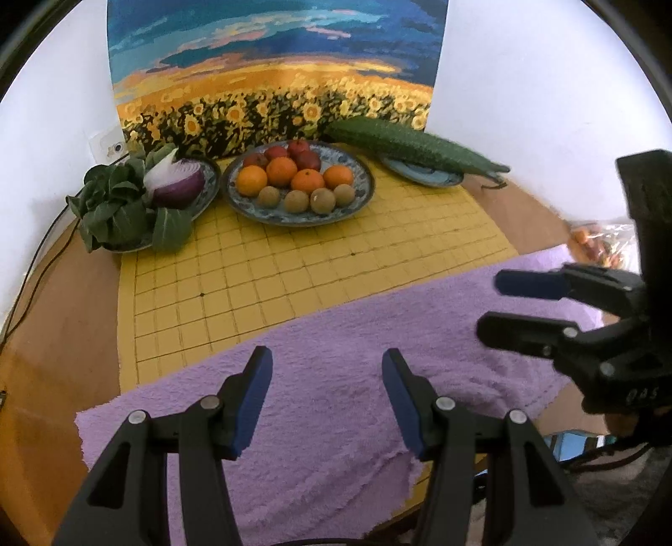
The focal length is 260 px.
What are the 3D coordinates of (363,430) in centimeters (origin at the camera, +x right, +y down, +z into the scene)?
(2.6, 9.5, 15.0)

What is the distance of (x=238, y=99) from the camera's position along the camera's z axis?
0.866ft

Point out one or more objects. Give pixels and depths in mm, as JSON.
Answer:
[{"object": "purple towel", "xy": [336, 390], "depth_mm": 166}, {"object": "yellow grid mat", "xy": [336, 261], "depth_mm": 235}, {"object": "fruit plate", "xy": [365, 197], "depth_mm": 266}]

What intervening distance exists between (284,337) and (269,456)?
8.8 centimetres

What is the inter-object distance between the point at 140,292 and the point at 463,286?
0.31 meters

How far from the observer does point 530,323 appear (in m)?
0.09

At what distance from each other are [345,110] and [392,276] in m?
0.28

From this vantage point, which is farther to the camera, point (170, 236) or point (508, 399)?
point (170, 236)

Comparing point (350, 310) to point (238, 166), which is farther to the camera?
point (238, 166)

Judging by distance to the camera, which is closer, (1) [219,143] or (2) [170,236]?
(2) [170,236]

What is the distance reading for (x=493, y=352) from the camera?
7.34 inches

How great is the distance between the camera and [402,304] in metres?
0.21

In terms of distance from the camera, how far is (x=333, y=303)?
21.1 centimetres

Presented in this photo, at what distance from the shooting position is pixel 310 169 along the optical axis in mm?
256

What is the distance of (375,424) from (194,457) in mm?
131

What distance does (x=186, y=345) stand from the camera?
7.05 inches

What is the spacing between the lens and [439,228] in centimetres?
27.5

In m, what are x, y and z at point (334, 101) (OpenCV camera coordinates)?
(0.016, -0.274, 0.308)
